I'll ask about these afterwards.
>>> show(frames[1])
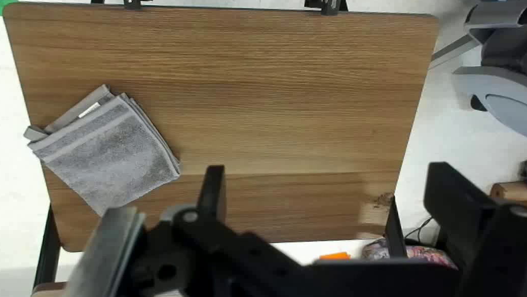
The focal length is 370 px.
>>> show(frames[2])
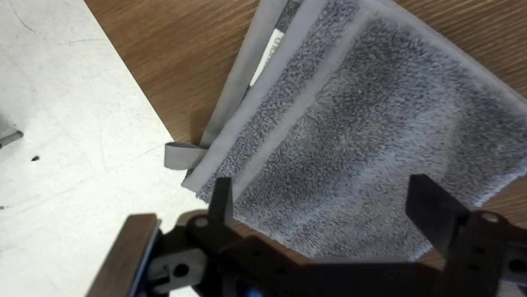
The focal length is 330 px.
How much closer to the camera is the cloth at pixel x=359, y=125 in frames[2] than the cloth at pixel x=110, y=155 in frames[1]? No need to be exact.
39 centimeters
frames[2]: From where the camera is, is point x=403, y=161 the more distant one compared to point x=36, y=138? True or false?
False
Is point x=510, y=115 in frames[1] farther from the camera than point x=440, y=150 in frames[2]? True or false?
True
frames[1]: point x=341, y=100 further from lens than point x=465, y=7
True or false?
False
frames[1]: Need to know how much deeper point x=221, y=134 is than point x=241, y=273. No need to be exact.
53 centimeters
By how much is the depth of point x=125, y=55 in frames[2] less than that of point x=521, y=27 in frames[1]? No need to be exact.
53 centimeters
